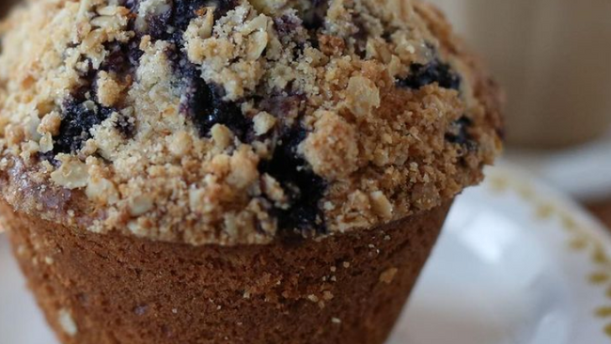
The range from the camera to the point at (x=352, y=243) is 29.0 centimeters.
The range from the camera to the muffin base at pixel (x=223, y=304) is 29.5 centimeters.
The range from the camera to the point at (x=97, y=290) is 30.2 centimeters.
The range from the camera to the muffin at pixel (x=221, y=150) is 28.2 centimeters.
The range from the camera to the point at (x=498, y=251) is 34.6 centimeters.
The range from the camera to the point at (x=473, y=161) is 29.6 centimeters.
